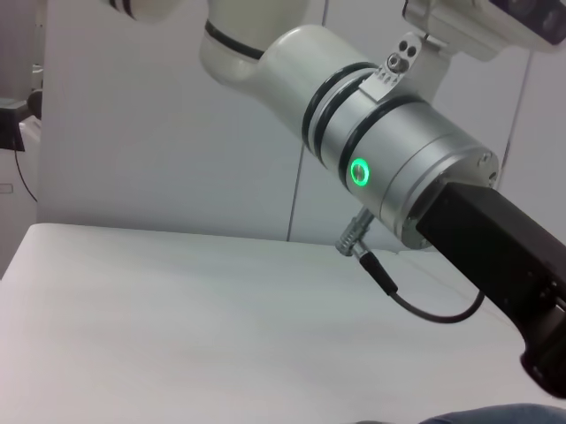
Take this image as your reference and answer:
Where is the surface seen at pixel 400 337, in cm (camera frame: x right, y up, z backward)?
(12.5, -14.1, -60.6)

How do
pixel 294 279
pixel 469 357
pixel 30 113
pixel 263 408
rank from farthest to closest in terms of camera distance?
pixel 30 113, pixel 294 279, pixel 469 357, pixel 263 408

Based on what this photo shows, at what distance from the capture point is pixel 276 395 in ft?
1.476

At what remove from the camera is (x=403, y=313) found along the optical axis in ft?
2.245

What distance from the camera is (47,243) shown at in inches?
28.73

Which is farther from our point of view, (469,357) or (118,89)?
(118,89)

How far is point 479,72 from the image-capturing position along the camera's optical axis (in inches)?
35.30

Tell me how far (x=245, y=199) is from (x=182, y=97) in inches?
7.59

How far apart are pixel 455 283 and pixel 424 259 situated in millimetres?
121

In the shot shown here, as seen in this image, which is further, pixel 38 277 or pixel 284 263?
pixel 284 263

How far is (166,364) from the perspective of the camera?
0.470 metres

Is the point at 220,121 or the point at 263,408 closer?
the point at 263,408

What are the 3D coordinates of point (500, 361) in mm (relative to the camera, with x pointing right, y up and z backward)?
(228, -161, -585)

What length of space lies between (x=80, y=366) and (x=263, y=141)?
19.93 inches

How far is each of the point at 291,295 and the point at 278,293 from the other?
0.057 feet

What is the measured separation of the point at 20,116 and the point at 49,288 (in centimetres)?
132.7

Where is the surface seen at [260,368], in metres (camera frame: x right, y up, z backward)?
(-0.026, -0.142, -0.488)

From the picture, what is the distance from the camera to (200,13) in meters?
0.786

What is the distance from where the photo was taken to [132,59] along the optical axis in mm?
789

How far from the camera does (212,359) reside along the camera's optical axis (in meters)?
0.490

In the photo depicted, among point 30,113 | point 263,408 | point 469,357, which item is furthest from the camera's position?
point 30,113

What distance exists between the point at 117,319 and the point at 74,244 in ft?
0.810

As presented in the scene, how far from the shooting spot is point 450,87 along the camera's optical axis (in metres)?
0.895
